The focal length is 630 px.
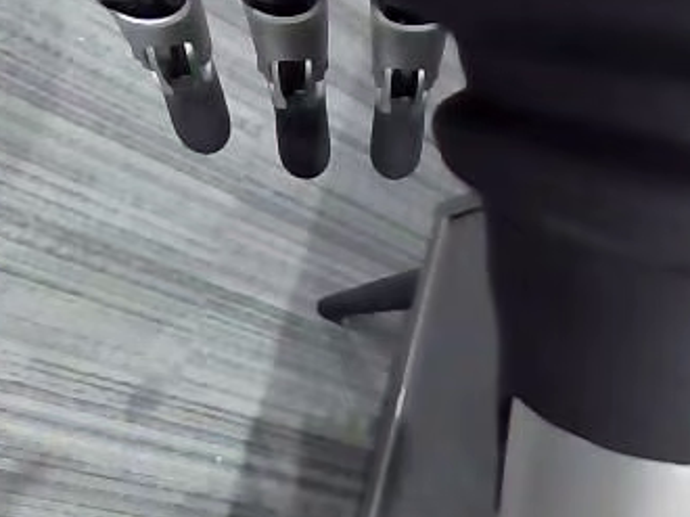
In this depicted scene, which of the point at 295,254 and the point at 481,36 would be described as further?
the point at 295,254

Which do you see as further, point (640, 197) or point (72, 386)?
point (72, 386)

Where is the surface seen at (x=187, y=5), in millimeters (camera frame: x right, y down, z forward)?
(-32, -52, 135)

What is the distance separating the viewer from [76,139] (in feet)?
2.041

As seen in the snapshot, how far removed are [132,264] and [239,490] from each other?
0.844ft

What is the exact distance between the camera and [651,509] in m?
0.060

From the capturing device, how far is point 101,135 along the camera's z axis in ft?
2.075

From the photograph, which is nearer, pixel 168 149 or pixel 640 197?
pixel 640 197

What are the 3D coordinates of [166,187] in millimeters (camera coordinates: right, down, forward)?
(-175, -71, 658)

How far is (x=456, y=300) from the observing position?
458 mm

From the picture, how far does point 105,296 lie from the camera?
628 mm

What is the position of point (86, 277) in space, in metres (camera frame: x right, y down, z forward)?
(-0.235, 0.017, 0.620)

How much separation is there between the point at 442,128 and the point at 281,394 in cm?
66.8

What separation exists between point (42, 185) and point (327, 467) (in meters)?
0.411

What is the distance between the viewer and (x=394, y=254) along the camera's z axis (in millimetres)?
785

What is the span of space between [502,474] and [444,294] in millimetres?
395

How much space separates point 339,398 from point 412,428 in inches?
11.48

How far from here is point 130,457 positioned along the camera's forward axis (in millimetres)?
631

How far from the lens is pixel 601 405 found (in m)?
0.059

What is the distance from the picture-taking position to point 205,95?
165 millimetres

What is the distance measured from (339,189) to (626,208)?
70.8 centimetres
